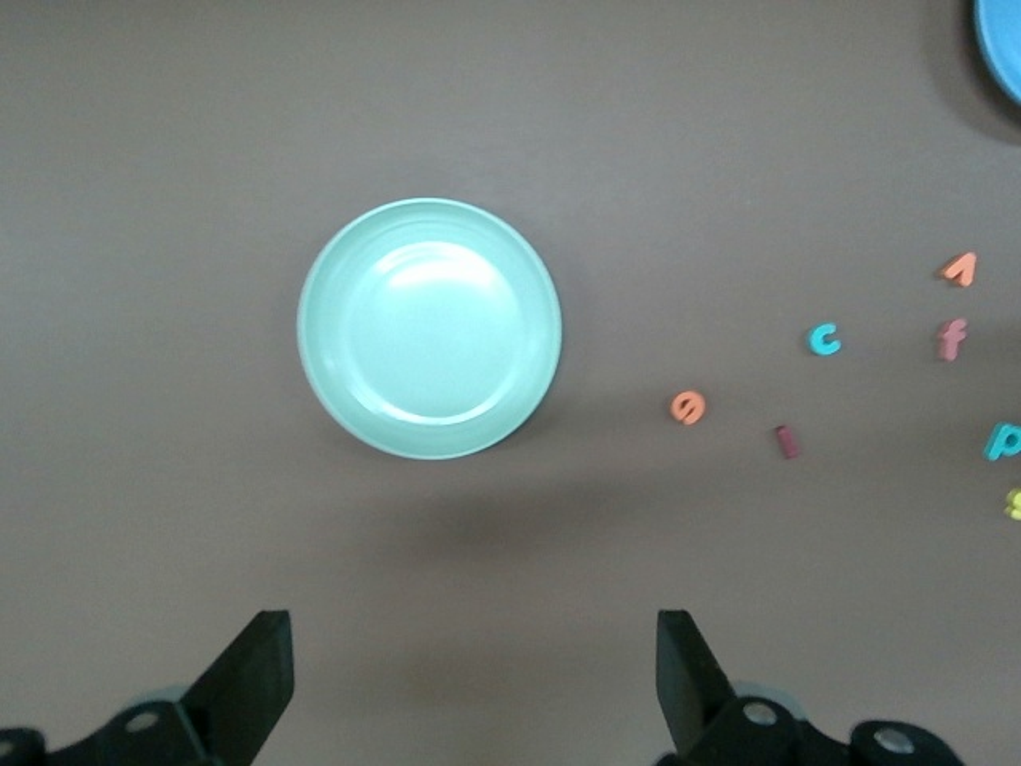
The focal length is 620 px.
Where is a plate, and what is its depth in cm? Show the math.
Position in the image: (431, 307)
Edges: (299, 328), (560, 328)
Size in pixels = 560 - 299 = 261 px
True size ~ 19.8 cm
Depth = focal length * true size / size in pixels = 620 * 19.8 / 261 = 47.0 cm
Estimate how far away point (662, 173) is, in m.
0.48
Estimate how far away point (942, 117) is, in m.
0.47
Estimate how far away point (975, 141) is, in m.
0.48
